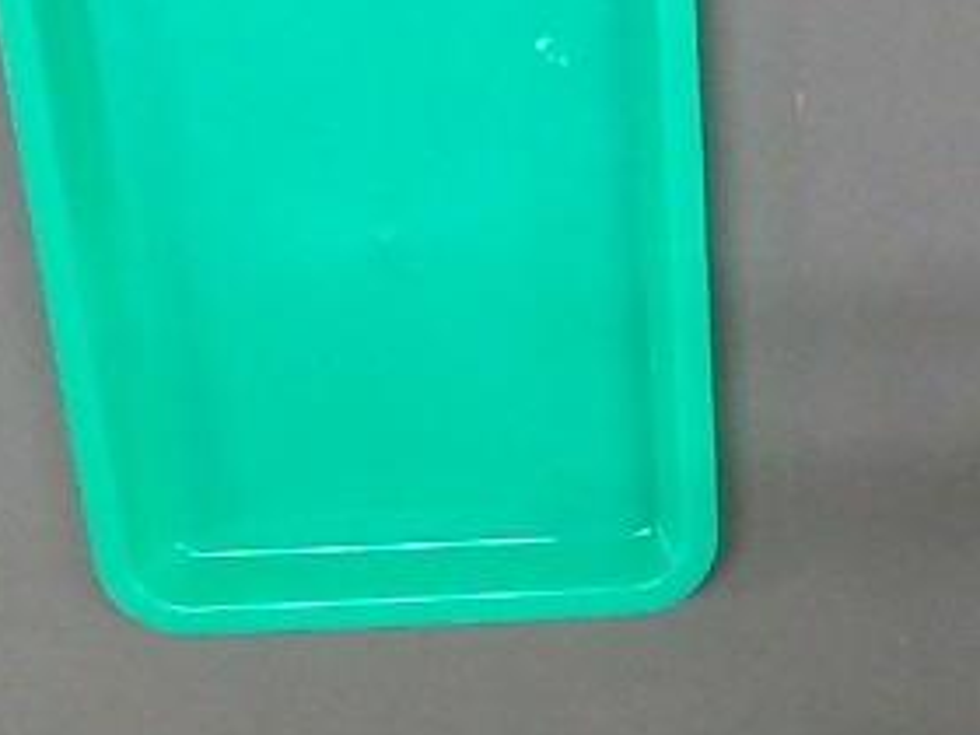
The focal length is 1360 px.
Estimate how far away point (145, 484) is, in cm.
57.4
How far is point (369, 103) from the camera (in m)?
0.546
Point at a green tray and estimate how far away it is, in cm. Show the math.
Position in the image: (355, 71)
Endpoints: (35, 231), (703, 193)
Apparent span = √((703 - 35)² + (231 - 193)²) = 669 px
Physical span ≈ 26.2 cm
Distance = focal length · physical span / apparent span = 1360 · 26.2 / 669 = 53.3 cm
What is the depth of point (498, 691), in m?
0.620
